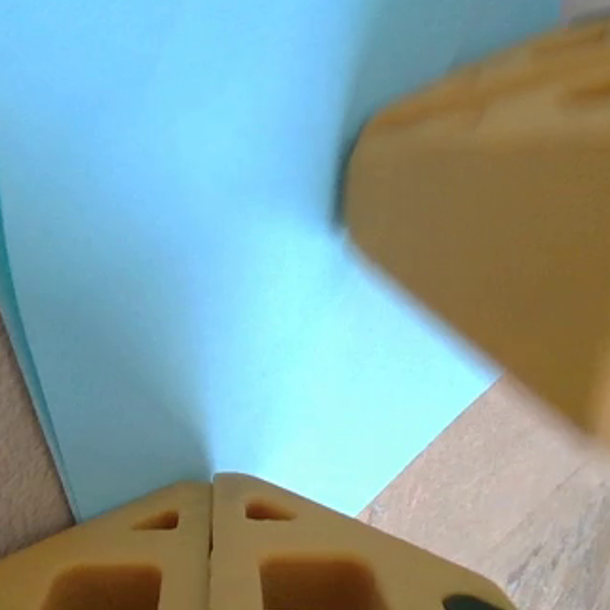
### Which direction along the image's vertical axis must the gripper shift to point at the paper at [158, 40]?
up

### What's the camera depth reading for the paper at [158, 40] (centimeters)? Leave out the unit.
6.9

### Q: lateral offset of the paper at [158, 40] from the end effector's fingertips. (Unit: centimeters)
left by 0.5

